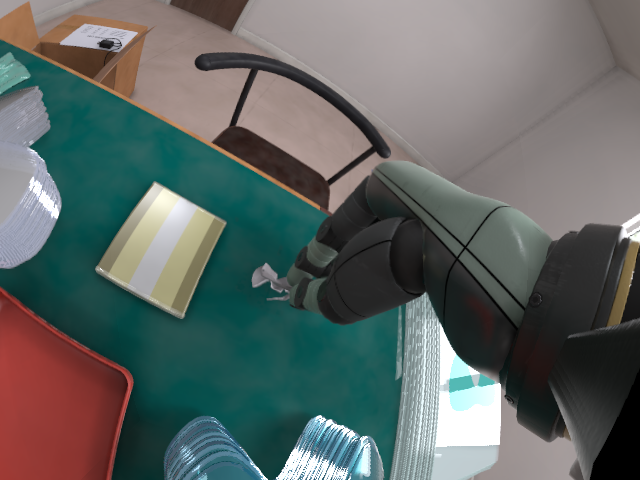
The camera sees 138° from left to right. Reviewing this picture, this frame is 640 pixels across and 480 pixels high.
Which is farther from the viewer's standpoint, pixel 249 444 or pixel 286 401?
pixel 286 401

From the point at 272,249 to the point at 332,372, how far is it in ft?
0.44

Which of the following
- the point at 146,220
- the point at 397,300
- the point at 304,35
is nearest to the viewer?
the point at 397,300

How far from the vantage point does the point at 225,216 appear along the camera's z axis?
24.4 cm

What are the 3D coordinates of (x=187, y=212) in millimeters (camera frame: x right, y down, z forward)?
(-117, -24, 214)

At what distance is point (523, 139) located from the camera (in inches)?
81.02

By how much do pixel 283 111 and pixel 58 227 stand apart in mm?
1780

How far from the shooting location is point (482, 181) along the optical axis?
2404mm

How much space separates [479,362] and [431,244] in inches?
1.55

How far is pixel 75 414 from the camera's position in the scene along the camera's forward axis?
9.7 centimetres

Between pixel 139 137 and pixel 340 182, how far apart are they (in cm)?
152.3

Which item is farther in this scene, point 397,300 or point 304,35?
point 304,35

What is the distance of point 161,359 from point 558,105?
3.32 metres

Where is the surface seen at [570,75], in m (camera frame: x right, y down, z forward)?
(2.437, -1.600, 1.386)

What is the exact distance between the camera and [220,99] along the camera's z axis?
138.6cm

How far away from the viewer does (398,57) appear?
6.141ft

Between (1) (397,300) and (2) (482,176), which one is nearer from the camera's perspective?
(1) (397,300)

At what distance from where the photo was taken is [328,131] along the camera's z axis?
1.90 meters

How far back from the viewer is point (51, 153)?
0.490 feet

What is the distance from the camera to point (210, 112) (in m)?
1.30

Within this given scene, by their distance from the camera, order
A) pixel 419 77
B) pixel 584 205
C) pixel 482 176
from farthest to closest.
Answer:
1. pixel 482 176
2. pixel 419 77
3. pixel 584 205

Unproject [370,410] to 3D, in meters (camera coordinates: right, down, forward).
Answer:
(0.053, 0.180, 0.238)

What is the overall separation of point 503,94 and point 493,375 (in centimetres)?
285.3
